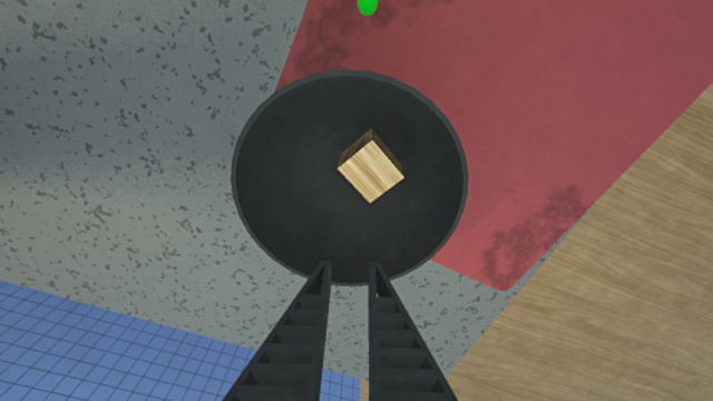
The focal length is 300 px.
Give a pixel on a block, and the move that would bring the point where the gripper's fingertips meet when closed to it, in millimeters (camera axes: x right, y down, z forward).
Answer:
(370, 166), offset (12, -50, 86)

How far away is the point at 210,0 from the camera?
0.638 ft

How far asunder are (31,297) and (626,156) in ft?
2.864

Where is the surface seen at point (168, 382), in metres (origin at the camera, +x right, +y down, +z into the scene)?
(-0.318, 0.308, 0.514)

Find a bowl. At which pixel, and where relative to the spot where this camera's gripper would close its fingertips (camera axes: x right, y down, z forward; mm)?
[320,201], offset (-27, -27, 134)

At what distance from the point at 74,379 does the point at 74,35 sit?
0.531 meters

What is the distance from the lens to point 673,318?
1.231 m

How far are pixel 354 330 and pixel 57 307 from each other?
0.582 metres

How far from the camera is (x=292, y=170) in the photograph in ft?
0.763

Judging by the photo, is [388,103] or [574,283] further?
[574,283]

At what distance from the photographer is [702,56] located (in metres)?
0.202

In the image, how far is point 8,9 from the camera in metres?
0.199

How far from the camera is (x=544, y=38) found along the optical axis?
199mm

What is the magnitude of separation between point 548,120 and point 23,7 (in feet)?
1.198

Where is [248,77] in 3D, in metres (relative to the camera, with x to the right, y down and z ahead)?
(-0.076, -0.087, 0.215)

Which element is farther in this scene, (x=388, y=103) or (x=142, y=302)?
(x=142, y=302)

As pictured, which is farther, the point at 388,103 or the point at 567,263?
the point at 567,263

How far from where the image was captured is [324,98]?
0.197 m

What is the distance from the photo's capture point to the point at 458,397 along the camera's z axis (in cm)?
149.8
